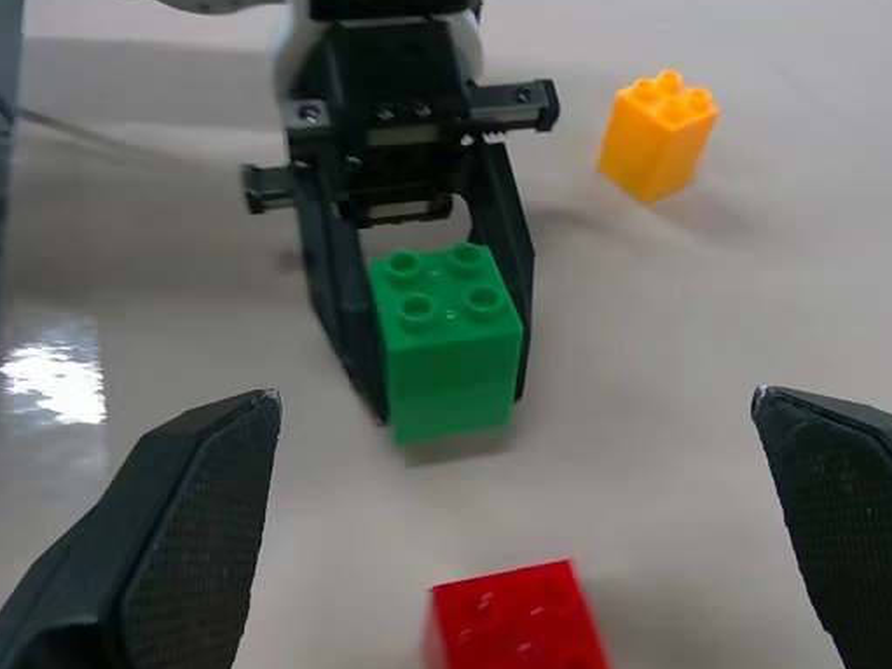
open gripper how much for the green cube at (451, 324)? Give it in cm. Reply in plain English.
The green cube at (451, 324) measures 3.3 cm across.
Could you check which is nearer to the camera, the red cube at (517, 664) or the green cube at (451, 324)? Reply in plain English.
Between the red cube at (517, 664) and the green cube at (451, 324), the one that comes first in depth is the red cube.
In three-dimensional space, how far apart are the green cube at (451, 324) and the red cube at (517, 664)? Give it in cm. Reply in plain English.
In the real scene, the green cube at (451, 324) and the red cube at (517, 664) are separated by 7.6 cm, point to point.
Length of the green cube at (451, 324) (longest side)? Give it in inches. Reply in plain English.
The object referred to as the green cube at (451, 324) is roughly 1.9 in long.
